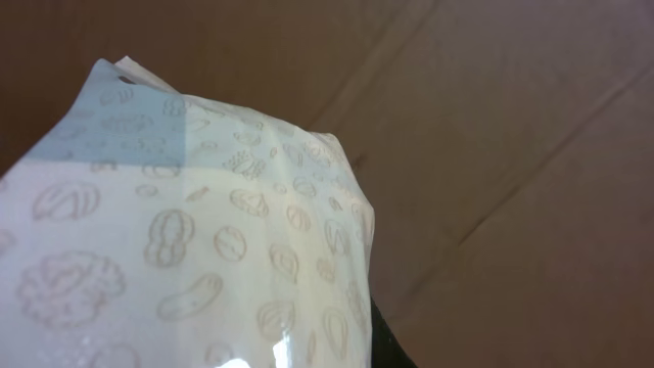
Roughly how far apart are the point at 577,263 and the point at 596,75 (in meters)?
0.131

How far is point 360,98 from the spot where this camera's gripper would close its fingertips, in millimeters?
175

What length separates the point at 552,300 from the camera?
0.246 metres

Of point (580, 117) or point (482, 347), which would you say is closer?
point (580, 117)

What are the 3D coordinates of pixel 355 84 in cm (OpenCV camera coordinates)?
(2.2, -7.0, 23.8)

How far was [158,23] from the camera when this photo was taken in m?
0.251

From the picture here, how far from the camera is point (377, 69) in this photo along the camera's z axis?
233 millimetres

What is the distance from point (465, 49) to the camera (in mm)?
222

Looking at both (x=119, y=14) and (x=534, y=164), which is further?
(x=119, y=14)

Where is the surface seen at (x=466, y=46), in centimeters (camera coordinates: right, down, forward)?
(9.6, -9.2, 22.2)

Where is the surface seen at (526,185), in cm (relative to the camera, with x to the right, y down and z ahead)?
(14.3, 0.2, 23.3)

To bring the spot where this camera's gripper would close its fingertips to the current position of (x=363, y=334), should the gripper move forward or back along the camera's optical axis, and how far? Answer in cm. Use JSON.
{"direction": "back", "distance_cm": 3.0}

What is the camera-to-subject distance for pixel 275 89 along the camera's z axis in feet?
0.809

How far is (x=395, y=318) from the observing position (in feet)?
0.876

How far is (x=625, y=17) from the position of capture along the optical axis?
0.674 ft

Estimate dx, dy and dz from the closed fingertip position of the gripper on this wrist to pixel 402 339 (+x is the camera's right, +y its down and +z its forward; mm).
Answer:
(64, 94, 175)

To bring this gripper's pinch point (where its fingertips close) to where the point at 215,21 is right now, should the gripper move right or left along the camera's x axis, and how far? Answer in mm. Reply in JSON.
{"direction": "left", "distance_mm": 80}

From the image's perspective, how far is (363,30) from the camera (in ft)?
0.754

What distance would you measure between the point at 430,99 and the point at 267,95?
0.389 ft

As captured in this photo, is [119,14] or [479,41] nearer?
[479,41]

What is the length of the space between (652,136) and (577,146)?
44 millimetres

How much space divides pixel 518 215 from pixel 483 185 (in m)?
0.033

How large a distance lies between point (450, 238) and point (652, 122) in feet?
0.486

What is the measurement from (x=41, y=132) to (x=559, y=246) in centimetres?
42.5

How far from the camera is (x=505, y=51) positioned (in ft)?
0.718
